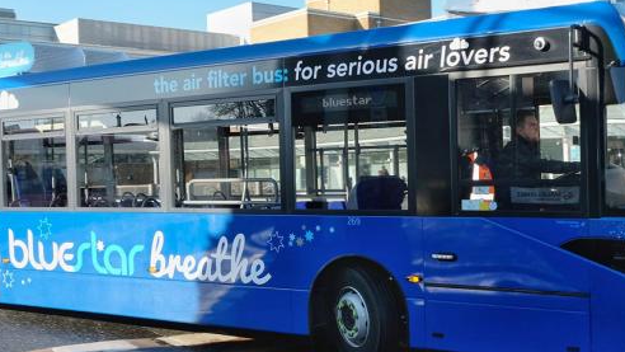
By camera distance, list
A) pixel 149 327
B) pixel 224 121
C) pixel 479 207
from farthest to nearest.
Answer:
pixel 149 327 → pixel 224 121 → pixel 479 207

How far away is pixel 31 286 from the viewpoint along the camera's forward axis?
8634 mm

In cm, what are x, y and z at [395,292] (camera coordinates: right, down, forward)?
(72, 101, 640)

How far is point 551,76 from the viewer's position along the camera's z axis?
5.67 m

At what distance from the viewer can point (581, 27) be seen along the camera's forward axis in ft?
17.8

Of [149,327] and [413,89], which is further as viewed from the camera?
[149,327]

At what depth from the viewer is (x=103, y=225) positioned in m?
8.00

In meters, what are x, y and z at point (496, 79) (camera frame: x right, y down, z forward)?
(1.44, -0.76, 5.86)

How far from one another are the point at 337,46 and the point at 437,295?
2.37 m

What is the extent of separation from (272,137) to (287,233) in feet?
3.01

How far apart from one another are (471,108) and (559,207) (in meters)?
1.03

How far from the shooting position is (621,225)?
5.42 metres

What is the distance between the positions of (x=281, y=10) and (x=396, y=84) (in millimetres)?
51849

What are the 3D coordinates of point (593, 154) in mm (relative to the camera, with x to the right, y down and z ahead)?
(2069, -159, 5509)

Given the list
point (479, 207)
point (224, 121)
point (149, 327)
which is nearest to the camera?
point (479, 207)

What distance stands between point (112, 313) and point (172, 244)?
1215 millimetres

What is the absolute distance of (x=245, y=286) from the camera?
709cm

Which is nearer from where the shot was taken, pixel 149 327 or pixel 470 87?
pixel 470 87

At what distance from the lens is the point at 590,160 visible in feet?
18.1

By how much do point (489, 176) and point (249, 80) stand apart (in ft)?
8.23

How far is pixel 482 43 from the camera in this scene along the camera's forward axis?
591 cm

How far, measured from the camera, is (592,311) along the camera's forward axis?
5.46 meters

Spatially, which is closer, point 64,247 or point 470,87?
point 470,87
